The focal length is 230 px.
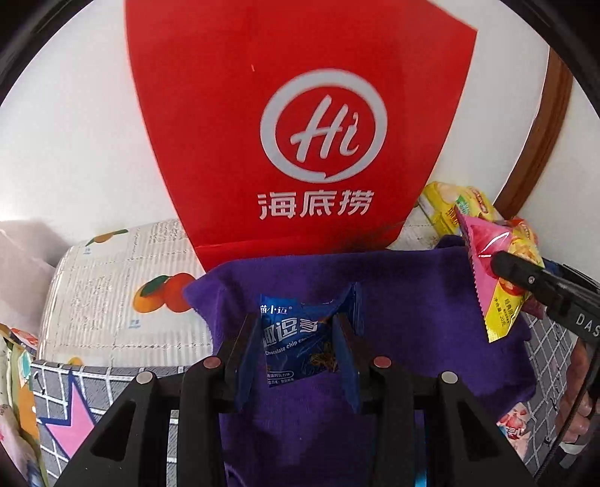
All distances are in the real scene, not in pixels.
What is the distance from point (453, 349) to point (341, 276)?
15.2 cm

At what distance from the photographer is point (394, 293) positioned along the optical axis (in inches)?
8.89

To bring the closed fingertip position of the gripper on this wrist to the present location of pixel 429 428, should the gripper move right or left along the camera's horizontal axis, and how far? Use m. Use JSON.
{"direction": "right", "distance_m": 0.045}

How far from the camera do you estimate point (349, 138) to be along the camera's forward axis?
133 mm

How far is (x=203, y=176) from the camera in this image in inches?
5.53

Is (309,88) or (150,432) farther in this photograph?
(309,88)

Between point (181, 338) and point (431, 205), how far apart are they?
0.372 metres

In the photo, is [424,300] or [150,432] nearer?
[150,432]

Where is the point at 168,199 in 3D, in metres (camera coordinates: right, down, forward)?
(-0.170, -0.081, 0.265)

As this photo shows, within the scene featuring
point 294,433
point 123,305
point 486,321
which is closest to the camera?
point 486,321

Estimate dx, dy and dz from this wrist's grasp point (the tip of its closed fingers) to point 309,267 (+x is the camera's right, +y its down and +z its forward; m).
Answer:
(0.012, -0.028, 0.082)

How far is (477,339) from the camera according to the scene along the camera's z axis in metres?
0.197

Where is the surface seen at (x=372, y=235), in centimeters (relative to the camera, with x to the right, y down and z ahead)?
(7.9, -2.6, 22.8)

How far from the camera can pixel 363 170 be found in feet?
0.520

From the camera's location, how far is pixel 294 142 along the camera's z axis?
13.2cm

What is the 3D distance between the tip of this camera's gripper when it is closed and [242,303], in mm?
82

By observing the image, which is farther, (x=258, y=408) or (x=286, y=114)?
(x=258, y=408)

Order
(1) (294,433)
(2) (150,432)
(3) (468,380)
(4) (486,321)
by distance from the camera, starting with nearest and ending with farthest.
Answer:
1. (2) (150,432)
2. (4) (486,321)
3. (1) (294,433)
4. (3) (468,380)

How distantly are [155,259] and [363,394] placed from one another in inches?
10.74

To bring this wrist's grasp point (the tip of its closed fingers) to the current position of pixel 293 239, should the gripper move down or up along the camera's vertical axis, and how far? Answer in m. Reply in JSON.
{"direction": "up", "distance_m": 0.054}

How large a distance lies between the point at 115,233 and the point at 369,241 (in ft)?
1.150

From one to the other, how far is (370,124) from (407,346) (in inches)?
7.71

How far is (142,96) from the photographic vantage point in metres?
0.081

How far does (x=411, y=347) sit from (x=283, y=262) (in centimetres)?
15.2

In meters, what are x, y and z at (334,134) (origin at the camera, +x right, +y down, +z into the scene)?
(0.024, -0.080, 0.130)

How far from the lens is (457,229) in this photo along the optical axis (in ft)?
0.862

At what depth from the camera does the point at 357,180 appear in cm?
16.6
